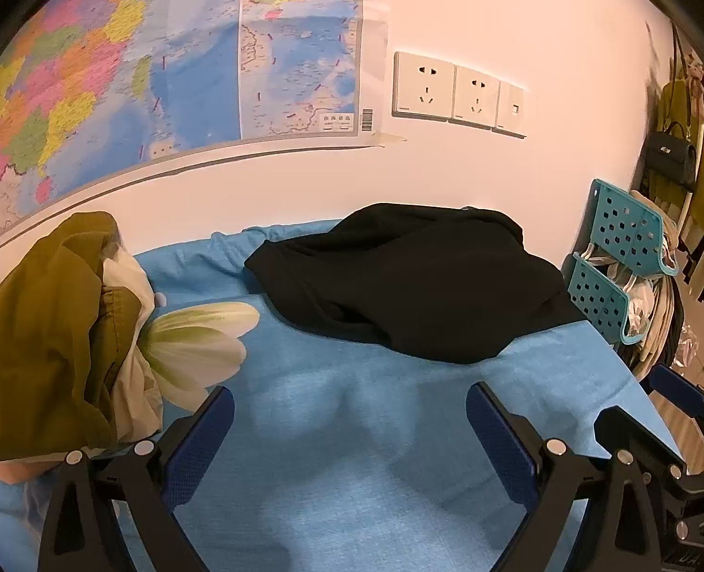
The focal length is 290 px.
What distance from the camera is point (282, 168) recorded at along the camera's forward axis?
253 millimetres

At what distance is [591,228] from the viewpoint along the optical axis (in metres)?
0.46

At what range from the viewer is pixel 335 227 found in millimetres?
279

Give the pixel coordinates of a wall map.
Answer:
(113, 78)

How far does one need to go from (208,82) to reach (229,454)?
11.24 inches

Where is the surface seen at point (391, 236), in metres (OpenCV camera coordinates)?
(0.037, -0.047, 0.268)

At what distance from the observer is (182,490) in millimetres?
57

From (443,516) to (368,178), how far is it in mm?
287

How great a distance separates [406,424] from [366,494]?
0.05 m

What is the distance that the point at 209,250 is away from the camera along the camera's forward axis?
26.6 cm

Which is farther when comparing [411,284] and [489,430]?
[411,284]

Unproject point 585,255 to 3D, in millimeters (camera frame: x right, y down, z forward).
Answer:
(502, -76, 472)

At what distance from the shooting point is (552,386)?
0.17m

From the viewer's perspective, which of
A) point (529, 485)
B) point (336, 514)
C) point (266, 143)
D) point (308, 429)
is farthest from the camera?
point (266, 143)

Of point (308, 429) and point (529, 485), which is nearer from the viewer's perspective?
point (529, 485)

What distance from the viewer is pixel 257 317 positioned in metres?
0.22

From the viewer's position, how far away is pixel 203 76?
0.583ft

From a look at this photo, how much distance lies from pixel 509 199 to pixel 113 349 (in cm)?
46.6
